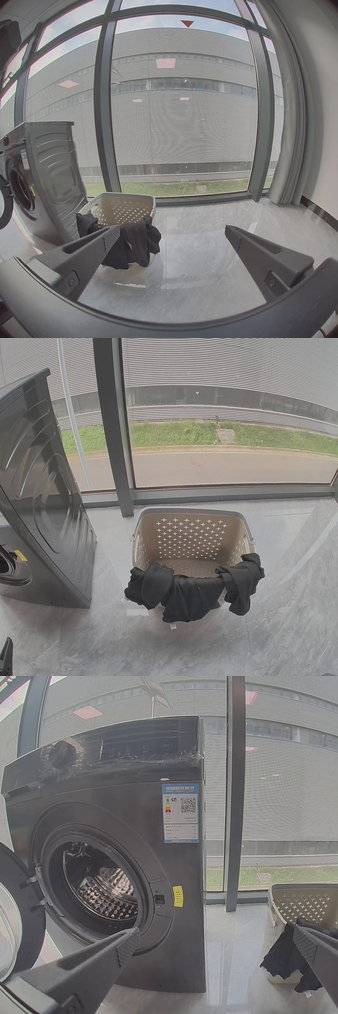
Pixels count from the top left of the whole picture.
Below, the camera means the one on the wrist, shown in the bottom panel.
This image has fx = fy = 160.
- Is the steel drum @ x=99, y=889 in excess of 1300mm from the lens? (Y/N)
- N
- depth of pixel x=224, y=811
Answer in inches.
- 34.6in
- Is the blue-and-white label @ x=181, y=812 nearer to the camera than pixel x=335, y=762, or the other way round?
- the blue-and-white label @ x=181, y=812
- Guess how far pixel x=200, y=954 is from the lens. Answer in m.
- 0.397m
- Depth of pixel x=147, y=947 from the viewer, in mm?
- 428mm
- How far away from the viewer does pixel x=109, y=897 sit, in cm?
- 53.5cm
